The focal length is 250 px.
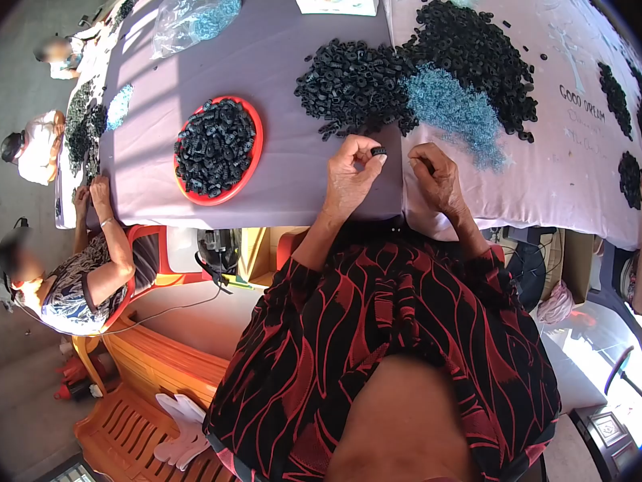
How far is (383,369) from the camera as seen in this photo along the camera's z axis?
6.67 inches

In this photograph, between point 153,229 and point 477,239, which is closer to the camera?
point 477,239

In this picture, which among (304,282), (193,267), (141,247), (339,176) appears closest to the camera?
(339,176)

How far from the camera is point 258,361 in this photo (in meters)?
0.225

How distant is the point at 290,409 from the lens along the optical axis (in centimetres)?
16.2

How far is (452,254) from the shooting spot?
0.468 metres

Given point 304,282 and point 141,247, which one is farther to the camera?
point 141,247

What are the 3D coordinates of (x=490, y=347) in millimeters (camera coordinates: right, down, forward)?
(169, 103, 186)

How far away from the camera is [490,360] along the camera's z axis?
0.172 metres

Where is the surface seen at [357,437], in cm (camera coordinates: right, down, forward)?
(2.6, 13.5, 12.9)

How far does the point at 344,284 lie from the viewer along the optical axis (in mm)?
275

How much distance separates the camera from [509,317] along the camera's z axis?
0.265 metres

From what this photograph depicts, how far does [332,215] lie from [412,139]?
0.672ft

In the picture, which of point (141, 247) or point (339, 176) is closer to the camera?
point (339, 176)

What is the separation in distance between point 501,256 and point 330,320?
380 millimetres

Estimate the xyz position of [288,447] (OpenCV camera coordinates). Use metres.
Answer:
(-0.023, 0.150, 0.132)

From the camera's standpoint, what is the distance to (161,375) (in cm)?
93.5

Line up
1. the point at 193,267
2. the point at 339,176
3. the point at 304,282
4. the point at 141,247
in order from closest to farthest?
the point at 339,176
the point at 304,282
the point at 141,247
the point at 193,267

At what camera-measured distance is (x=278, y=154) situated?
1.399ft

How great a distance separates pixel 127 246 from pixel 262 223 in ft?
1.656

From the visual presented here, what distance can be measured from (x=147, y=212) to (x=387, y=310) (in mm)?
609

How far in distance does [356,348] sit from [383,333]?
28mm

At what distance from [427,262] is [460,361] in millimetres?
165
